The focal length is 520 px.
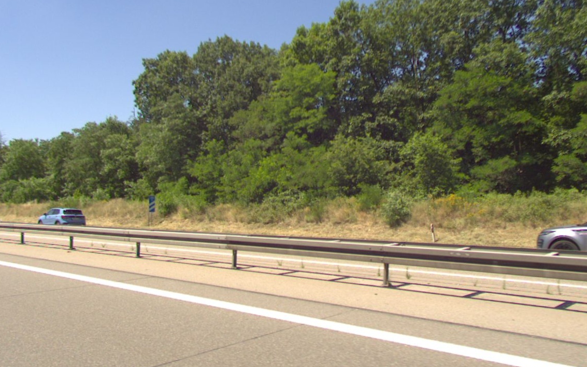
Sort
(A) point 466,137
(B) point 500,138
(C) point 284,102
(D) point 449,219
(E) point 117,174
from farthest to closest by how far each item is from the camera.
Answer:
(E) point 117,174 > (C) point 284,102 > (A) point 466,137 > (B) point 500,138 > (D) point 449,219

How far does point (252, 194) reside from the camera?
1640 inches

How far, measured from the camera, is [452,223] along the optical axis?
29.7 metres

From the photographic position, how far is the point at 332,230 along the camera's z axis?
34386 mm

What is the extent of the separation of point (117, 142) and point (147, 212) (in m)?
31.3

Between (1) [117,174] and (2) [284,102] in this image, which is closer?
(2) [284,102]

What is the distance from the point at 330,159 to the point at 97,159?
5066 centimetres

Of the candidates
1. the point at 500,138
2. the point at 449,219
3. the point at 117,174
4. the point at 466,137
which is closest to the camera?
the point at 449,219

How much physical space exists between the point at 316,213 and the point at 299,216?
4.93 feet

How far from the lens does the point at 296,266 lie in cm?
1234

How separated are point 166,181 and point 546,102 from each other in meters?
40.7

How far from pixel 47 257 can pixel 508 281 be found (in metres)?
11.9

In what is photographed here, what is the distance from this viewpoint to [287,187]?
134 feet

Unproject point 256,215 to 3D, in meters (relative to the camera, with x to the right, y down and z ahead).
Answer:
(-2.89, 2.47, 40.68)

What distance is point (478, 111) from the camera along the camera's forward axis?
43401 mm

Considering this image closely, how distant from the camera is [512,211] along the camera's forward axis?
1120 inches

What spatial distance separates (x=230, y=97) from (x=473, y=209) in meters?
34.9

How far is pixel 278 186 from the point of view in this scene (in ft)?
136

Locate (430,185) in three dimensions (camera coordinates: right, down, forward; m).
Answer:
(9.50, 0.13, 35.77)

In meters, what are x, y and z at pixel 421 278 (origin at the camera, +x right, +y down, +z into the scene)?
(2.48, 1.78, 9.99)

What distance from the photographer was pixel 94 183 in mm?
74875

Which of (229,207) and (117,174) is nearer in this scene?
(229,207)

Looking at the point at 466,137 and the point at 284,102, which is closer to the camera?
the point at 466,137
